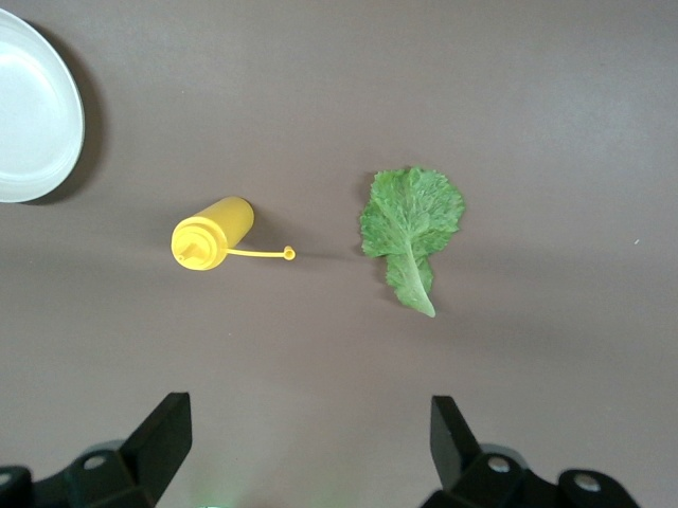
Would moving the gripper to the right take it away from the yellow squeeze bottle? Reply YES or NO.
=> YES
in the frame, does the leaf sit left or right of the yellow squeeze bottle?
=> Right
